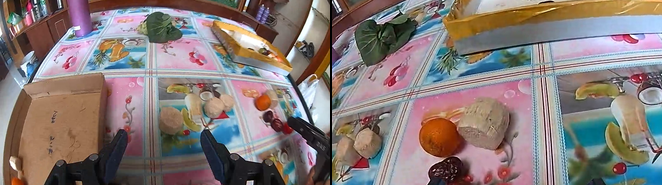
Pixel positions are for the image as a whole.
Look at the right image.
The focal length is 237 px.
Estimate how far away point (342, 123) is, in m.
0.253
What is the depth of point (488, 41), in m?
0.246
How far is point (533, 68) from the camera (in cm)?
22.2
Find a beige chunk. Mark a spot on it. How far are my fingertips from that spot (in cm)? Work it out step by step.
Where the fingertips would meet: at (517, 183), depth ≈ 12.9 cm
Beige chunk: at (485, 123), depth ≈ 15.8 cm
Forward = object depth - fingertip depth = 15.8 - 12.9 = 2.9 cm
Right of the fingertips ≈ -2.2 cm
Down from the fingertips ≈ -3.2 cm
Total distance = sqrt(forward^2 + right^2 + down^2) = sqrt(2.9^2 + (-2.2)^2 + (-3.2)^2) = 4.8 cm
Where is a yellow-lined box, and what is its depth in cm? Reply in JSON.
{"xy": [569, 14], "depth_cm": 21.1}
